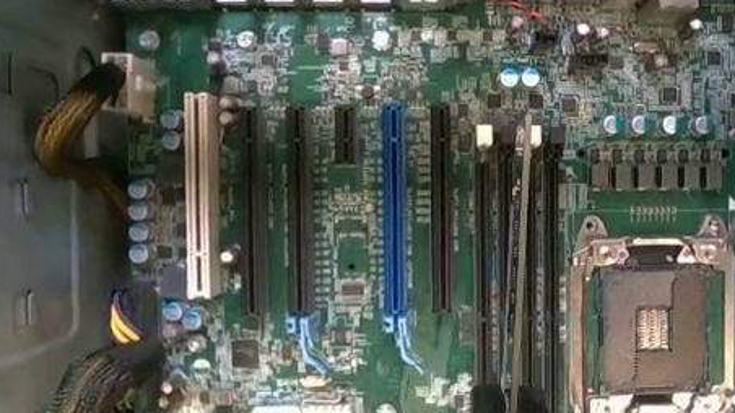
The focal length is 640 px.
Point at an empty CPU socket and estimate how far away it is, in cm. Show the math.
Position in the image: (656, 327)
Edge pixels: (573, 329), (732, 327)
Apparent size = sqrt((732 - 573)^2 + (329 - 327)^2) = 159 px
True size: about 7.4 cm
Distance from the camera = focal length * true size / apparent size = 640 * 7.4 / 159 = 29.8 cm
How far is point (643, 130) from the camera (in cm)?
27.9
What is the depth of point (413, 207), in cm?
28.3
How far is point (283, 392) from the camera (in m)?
0.283
